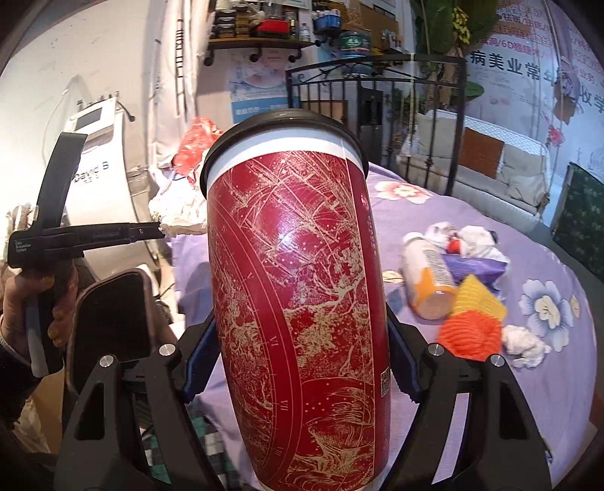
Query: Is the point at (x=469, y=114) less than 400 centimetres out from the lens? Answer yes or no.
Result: Yes.
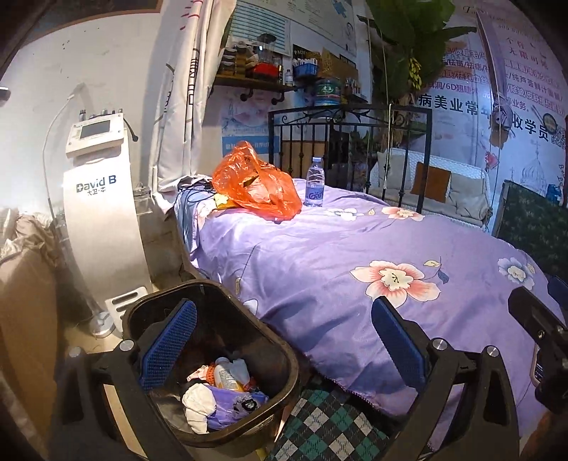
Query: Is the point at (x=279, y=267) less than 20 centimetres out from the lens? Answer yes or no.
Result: No.
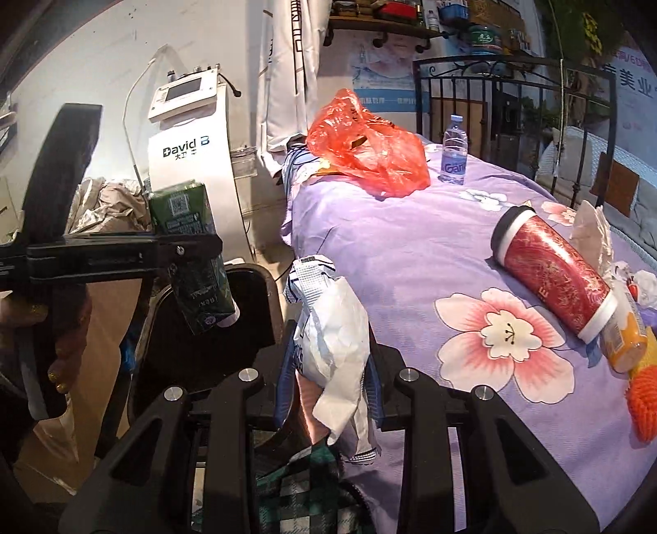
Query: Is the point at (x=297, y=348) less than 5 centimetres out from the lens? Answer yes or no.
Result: No.
